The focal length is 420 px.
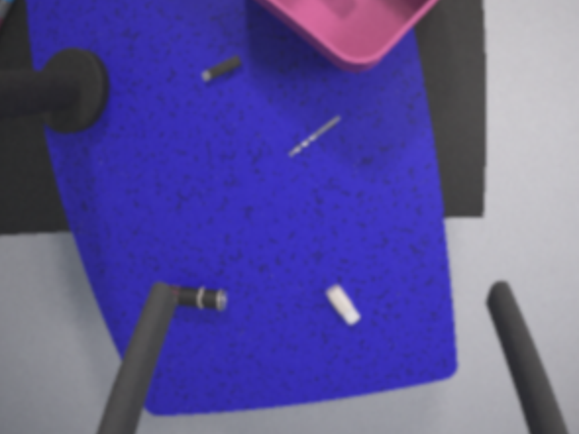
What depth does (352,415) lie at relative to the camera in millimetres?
1205

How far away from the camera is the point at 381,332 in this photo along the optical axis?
1.373ft

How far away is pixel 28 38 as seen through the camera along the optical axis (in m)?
0.383

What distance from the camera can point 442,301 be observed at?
1.322ft

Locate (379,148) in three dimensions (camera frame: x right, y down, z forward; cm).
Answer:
(8.3, -6.4, 37.3)

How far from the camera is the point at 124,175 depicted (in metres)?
0.407

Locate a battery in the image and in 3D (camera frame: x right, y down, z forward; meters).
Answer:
[199, 297], at (-0.092, 0.080, 0.408)

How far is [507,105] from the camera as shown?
36.76 inches

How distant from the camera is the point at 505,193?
0.989 m

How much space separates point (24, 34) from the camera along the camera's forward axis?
0.382 m

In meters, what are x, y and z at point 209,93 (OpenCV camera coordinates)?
(-0.078, -0.117, 0.378)

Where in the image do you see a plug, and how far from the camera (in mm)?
(222,67), 364 mm
